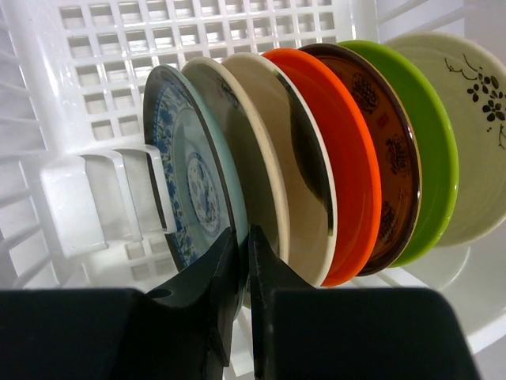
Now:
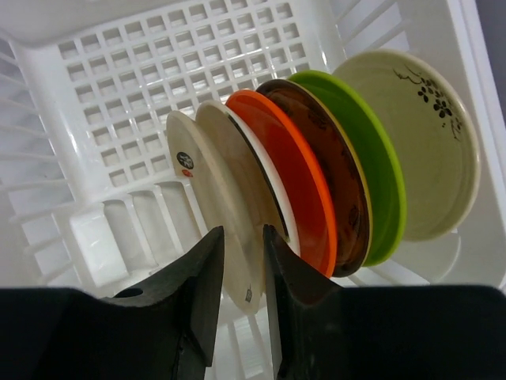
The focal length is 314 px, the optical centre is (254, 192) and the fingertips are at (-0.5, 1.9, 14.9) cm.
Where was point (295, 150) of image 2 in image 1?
[353, 129]
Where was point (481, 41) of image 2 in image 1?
out of view
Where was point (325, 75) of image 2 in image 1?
[384, 49]
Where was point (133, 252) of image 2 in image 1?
[106, 219]
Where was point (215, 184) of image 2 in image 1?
[260, 155]
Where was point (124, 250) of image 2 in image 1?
[100, 217]
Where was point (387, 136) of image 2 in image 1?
[451, 128]
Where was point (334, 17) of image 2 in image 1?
out of view
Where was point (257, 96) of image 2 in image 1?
[307, 57]
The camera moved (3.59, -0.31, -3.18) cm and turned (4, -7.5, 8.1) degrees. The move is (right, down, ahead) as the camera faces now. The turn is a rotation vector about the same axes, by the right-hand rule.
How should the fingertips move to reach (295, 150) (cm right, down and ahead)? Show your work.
Match in image 1: (353, 129)
Lens distortion: small
With the camera's turn undone = (353, 129) rotated by (-4, 7.5, -8.1) degrees = (390, 132)
Parallax in x = 390 - 295 = 95 px
Pixels from centre = 390 - 254 = 136 px
Depth = (focal length * move right - pixels from centre * move ahead) / parallax = (314 * 3.59 - 136 * (-3.18)) / 95 = (1127.26 - (-432.48)) / 95 = 1559.74 / 95 = 16.4 cm
Right of the camera = (x - centre x) * depth / focal length = (295 - 254) * 16.4 / 314 = 2.1 cm
Down from the camera = (y - centre y) * depth / focal length = (150 - 192) * 16.4 / 314 = -2.2 cm
From the fingertips = (right, down, depth) - fingertips = (2.1, -2.2, 16.4) - (-0.5, 1.9, 14.9) = (2.6, -4.1, 1.5) cm
Between the fingers? no
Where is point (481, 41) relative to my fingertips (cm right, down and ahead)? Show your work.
Match in image 1: out of view, so can't triangulate
Estimated depth ≈ 18.3 cm
Right of the camera ≈ 13.4 cm
Down from the camera ≈ -8.9 cm
From the fingertips = (right, down, depth) - fingertips = (13.4, -8.9, 18.3) - (-0.5, 1.9, 14.9) = (13.9, -10.8, 3.4) cm
Between the fingers? no
